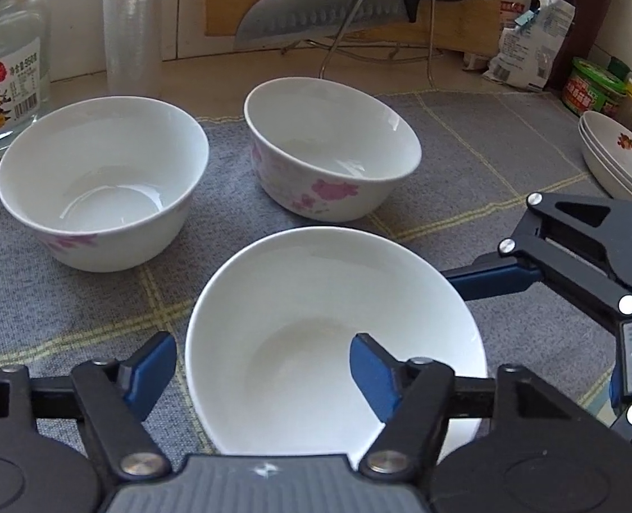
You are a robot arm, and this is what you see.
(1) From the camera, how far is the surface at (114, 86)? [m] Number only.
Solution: 0.288
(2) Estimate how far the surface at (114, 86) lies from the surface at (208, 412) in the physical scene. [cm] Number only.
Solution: 27.9
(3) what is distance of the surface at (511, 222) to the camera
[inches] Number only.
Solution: 11.9
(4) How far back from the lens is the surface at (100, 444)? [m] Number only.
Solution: 0.060
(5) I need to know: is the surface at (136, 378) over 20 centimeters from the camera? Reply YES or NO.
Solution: NO
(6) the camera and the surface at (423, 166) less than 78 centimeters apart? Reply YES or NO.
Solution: YES
